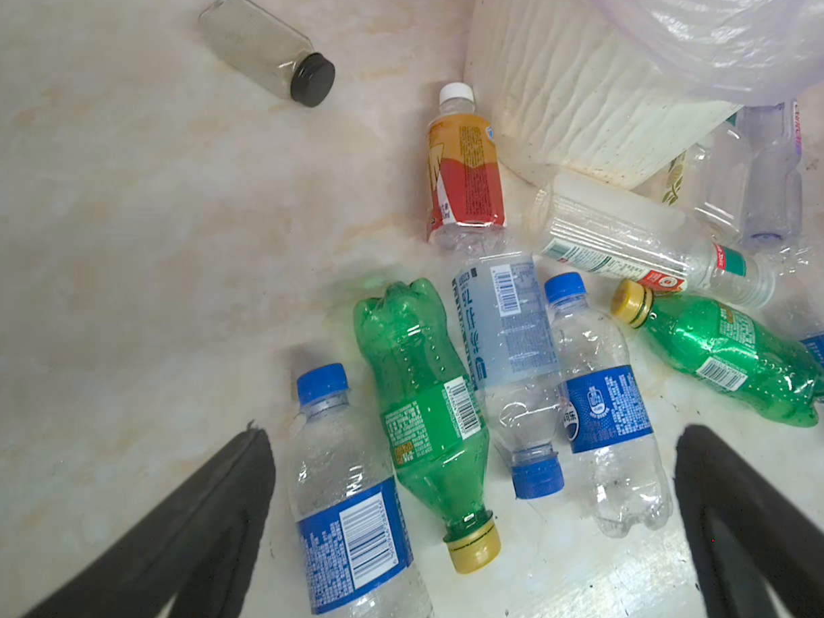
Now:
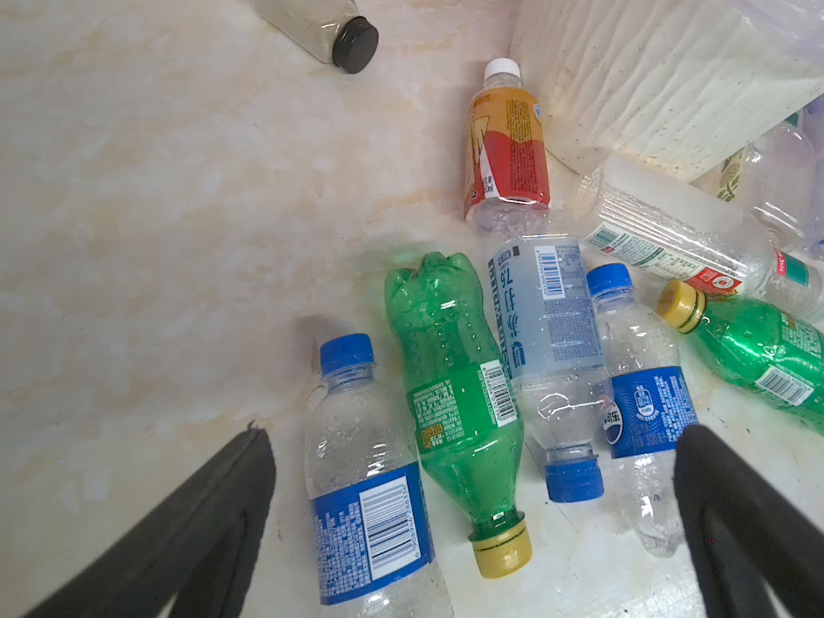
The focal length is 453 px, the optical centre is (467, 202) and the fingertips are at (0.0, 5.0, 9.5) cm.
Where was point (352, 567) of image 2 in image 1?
[336, 579]
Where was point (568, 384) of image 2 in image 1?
[526, 393]
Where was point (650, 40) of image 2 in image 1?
[581, 74]
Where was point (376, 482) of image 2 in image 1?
[354, 501]
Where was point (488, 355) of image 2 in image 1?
[451, 373]
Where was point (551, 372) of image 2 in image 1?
[510, 383]
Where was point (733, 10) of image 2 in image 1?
[644, 56]
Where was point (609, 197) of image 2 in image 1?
[558, 215]
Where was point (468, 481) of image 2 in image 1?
[440, 489]
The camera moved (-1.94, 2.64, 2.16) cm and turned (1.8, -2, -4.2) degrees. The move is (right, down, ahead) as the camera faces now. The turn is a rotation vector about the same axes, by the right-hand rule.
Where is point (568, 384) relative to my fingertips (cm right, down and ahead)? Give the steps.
In image 1: (526, 393)
Lens distortion: small
Without the rotation = (526, 393) rotated by (-1.8, 2, 4.2) degrees = (528, 415)
Parallax in x = 528 − 568 = -40 px
Pixels from centre = 528 − 467 = 61 px
Depth = (focal length × move right − pixels from centre × move ahead) / parallax = (453 × (-1.94) − 61 × 2.16) / (-40) = (-878.82 − 131.76) / (-40) = -1010.58 / (-40) = 25.3 cm
Right of the camera ≈ 5.6 cm
Down from the camera ≈ 9.5 cm
From the fingertips = (right, down, depth) − fingertips = (5.6, 9.5, 25.3) − (0.0, 5.0, 9.5) = (5.6, 4.5, 15.8) cm
Between the fingers? no
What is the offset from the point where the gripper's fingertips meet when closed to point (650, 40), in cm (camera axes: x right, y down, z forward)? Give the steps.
In image 1: (581, 74)
Lens distortion: small
Without the rotation = (581, 74) rotated by (-1.8, 2, 4.2) degrees = (606, 97)
Parallax in y = 97 − 40 = 57 px
Pixels from centre = 97 − 202 = -105 px
Depth = (focal length × move down − pixels from centre × move ahead) / parallax = (453 × 2.64 − (-105) × 2.16) / 57 = (1195.92 − (-226.8)) / 57 = 1422.72 / 57 = 25.0 cm
Right of the camera ≈ 10.1 cm
Down from the camera ≈ -8.4 cm
From the fingertips = (right, down, depth) − fingertips = (10.1, -8.4, 25.0) − (0.0, 5.0, 9.5) = (10.1, -13.4, 15.5) cm
Between the fingers? no
